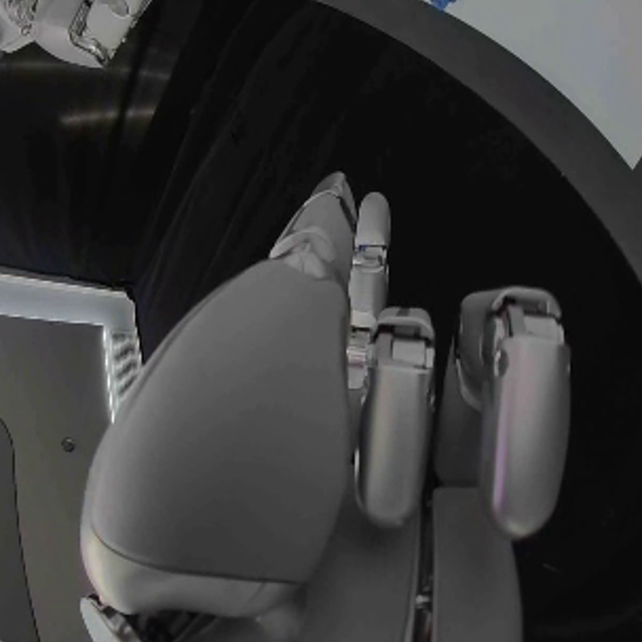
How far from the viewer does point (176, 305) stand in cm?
102.0

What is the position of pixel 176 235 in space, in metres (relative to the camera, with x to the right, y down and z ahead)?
(-0.555, -0.262, 1.008)

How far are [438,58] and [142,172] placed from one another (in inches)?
45.45

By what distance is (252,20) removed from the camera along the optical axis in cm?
70.4

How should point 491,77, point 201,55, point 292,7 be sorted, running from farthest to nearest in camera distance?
1. point 201,55
2. point 292,7
3. point 491,77

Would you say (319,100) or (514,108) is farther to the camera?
(319,100)

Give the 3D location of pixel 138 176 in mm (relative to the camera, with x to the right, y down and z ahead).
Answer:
(-751, -480, 987)

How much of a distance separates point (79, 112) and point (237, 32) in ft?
2.000

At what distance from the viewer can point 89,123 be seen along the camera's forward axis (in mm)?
714

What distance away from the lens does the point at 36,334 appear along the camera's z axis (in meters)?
0.941

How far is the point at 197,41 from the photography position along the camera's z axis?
718 mm

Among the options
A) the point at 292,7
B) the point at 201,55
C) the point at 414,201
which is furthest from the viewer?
the point at 201,55

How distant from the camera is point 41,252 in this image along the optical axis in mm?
963

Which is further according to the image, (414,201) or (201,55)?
(201,55)

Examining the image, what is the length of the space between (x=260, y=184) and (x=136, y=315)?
42.58 inches

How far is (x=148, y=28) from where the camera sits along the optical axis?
60.5 centimetres

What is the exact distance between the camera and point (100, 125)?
74.5 cm

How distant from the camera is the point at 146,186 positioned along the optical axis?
3.426 feet

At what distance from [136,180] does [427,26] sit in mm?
1194

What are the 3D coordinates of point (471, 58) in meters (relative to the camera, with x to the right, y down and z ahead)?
(0.162, -0.201, 0.226)

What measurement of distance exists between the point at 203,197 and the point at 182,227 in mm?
167

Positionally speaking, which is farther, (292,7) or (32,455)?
(32,455)

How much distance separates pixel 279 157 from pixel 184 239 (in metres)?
0.509
